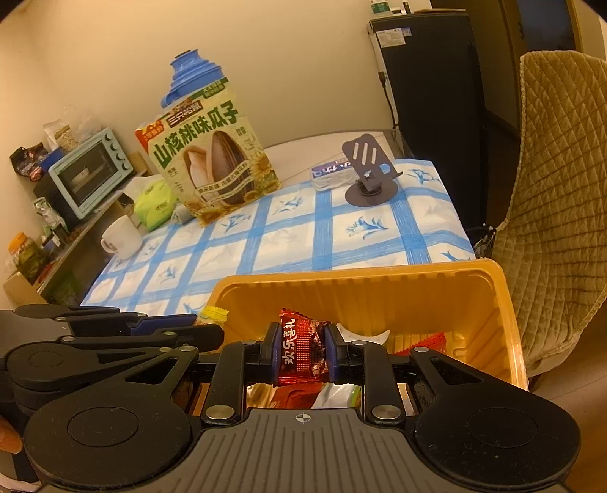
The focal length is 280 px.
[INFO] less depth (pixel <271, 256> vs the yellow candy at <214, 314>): the yellow candy at <214, 314>
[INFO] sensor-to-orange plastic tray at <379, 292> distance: 24 cm
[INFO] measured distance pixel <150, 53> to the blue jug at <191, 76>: 80 cm
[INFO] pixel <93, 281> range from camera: 121 cm
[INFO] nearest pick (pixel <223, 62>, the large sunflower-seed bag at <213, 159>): the large sunflower-seed bag at <213, 159>
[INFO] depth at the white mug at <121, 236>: 57 cm
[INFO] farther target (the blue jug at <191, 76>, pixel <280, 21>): pixel <280, 21>
